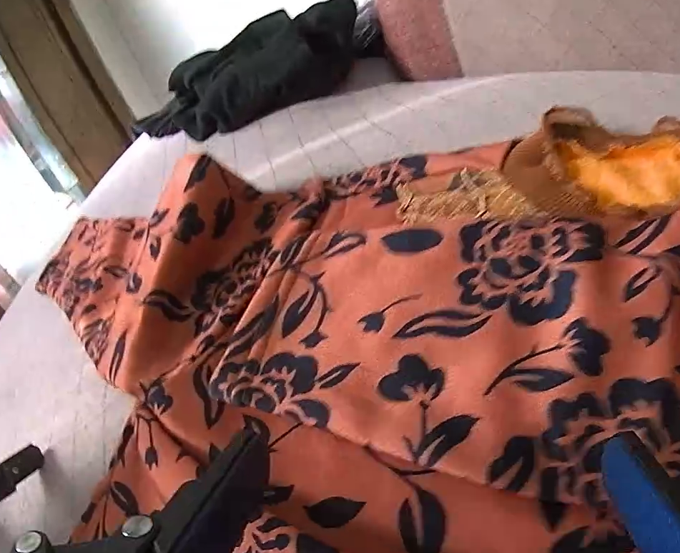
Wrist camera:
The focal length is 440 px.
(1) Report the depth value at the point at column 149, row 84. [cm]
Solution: 111
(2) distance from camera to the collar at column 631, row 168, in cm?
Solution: 20
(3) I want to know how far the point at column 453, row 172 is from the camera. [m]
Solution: 0.26
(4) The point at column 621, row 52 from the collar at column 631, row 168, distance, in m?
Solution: 0.26
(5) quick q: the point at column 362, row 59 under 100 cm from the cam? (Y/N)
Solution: Y
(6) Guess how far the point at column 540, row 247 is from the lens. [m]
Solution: 0.18
